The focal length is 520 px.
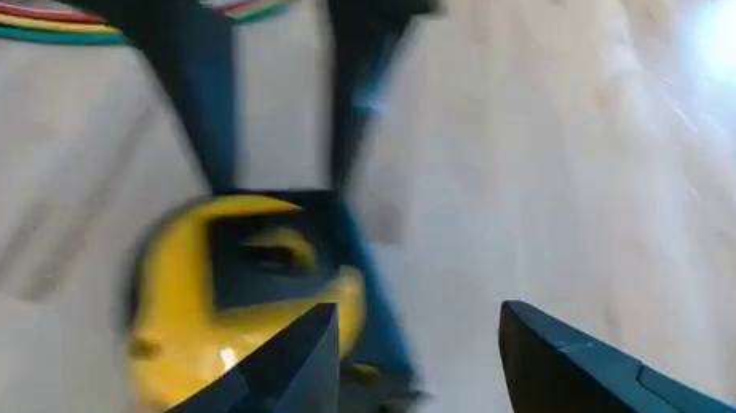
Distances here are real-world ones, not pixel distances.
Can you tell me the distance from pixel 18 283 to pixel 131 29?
0.11 m

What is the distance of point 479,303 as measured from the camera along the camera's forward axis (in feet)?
0.69

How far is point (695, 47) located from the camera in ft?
1.15

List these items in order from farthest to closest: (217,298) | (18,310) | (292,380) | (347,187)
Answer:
(18,310) → (347,187) → (217,298) → (292,380)

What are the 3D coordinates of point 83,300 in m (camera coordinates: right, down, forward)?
(-0.109, 0.036, 0.196)

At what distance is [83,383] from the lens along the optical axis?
0.579 ft

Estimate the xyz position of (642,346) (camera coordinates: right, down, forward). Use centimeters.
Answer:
(11.1, 5.7, 20.3)

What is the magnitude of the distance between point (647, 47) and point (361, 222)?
0.25 metres

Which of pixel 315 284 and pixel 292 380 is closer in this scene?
pixel 292 380

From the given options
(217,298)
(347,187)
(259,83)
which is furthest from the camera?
(259,83)

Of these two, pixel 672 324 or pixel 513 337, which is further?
pixel 672 324

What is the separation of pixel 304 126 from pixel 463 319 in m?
0.13

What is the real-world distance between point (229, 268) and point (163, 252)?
0.064 feet

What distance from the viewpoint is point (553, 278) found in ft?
0.72

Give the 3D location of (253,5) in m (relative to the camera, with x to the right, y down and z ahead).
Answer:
(-0.070, -0.123, 0.324)

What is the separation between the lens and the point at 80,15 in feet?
0.98

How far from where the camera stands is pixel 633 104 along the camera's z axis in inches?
11.97

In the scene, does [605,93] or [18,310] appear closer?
[18,310]

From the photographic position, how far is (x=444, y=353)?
195mm

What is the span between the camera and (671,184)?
26.4 centimetres

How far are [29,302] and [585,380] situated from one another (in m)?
0.20

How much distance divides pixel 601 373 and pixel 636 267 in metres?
0.18

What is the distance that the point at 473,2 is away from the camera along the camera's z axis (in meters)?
0.36
